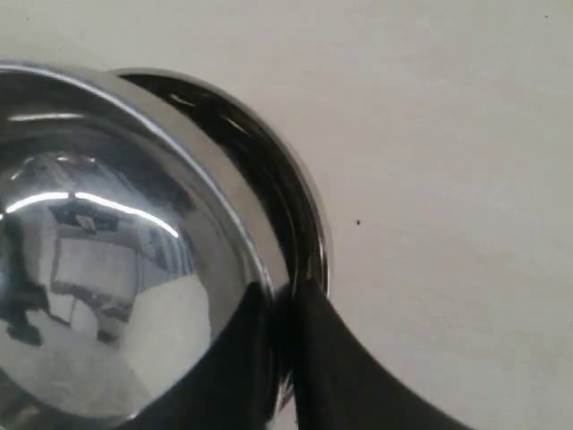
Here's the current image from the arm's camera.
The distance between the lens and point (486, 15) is 7.3 inches.
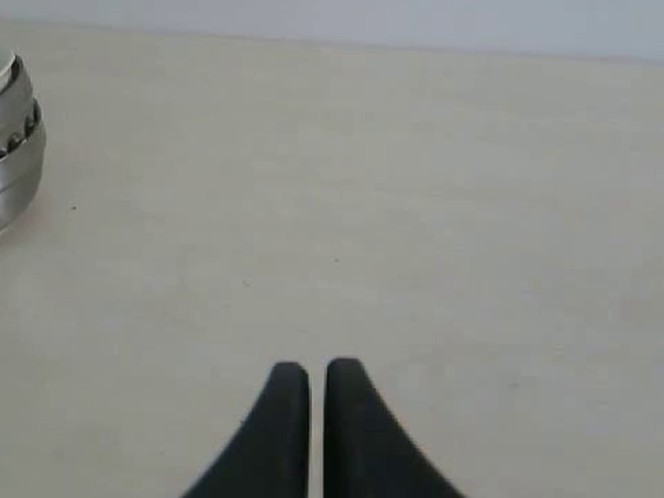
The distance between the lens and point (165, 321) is 14.5 inches.
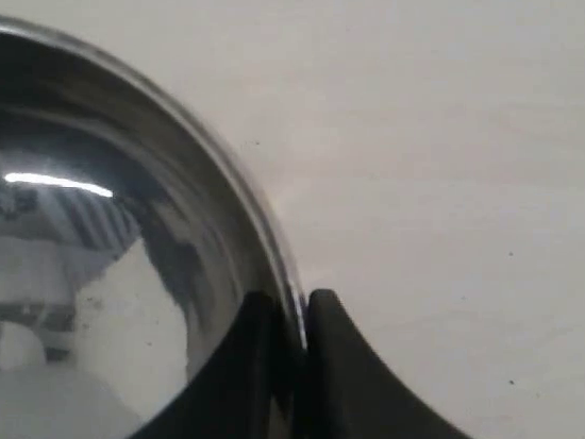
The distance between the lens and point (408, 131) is 6.0 inches.
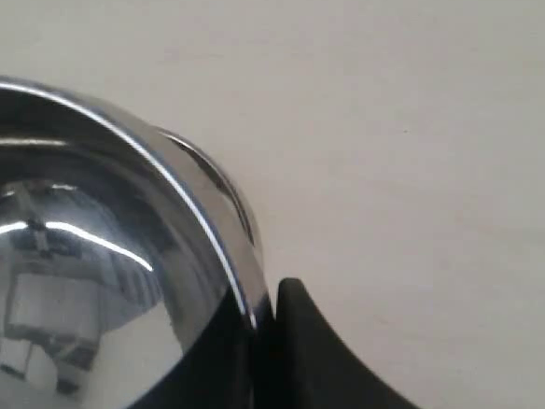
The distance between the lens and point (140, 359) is 5.9 inches.
